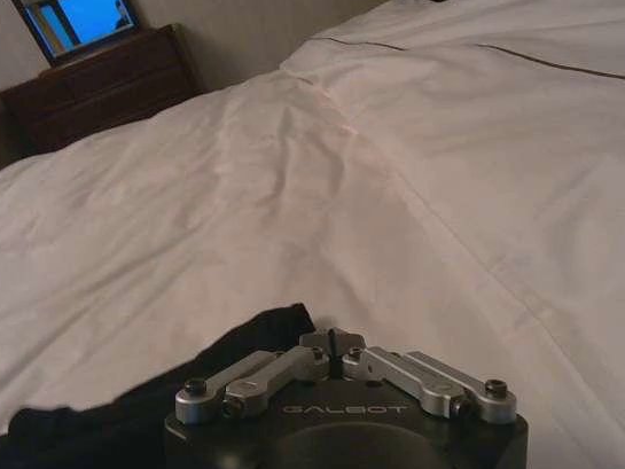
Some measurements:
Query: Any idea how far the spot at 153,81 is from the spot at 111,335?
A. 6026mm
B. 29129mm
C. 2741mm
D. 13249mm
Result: C. 2741mm
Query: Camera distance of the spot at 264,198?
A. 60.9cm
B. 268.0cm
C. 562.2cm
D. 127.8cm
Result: A. 60.9cm
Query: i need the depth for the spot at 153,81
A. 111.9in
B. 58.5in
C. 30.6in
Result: A. 111.9in
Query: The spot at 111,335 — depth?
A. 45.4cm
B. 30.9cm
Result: A. 45.4cm
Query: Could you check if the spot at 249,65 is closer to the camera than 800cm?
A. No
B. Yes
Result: B. Yes
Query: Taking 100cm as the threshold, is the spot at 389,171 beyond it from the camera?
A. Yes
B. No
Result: B. No
